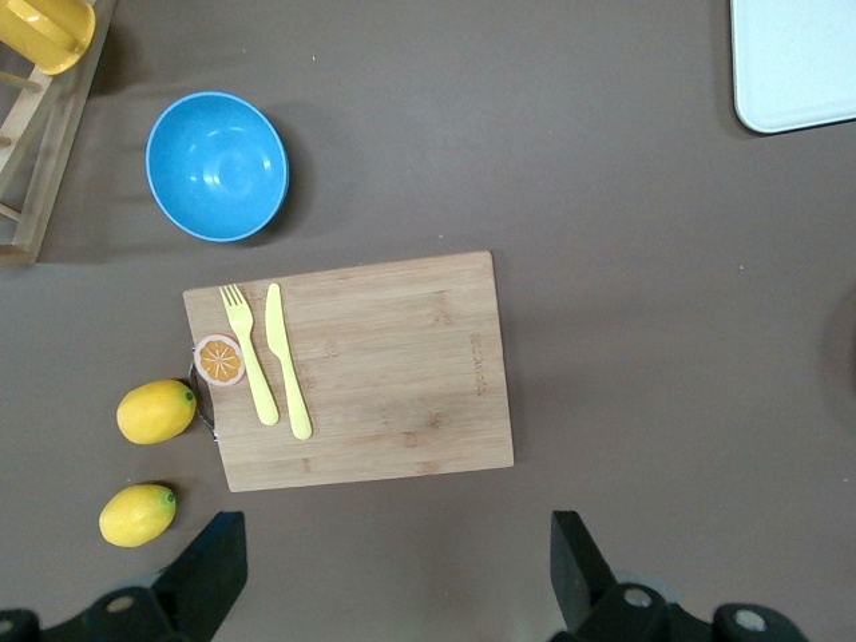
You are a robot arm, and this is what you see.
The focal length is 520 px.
<question>Should I tell someone to clear more table space for the orange @ <218, 357> than for the cutting board @ <396, 341>?</question>
<answer>No.</answer>
<question>If only a small patch of counter is free, is the blue bowl @ <216, 154> the worse one to put there rather than the orange @ <218, 357>?</question>
<answer>Yes.</answer>
<question>Which side of the image is free of the orange @ <218, 357>, left or right?</question>
<answer>Right.</answer>
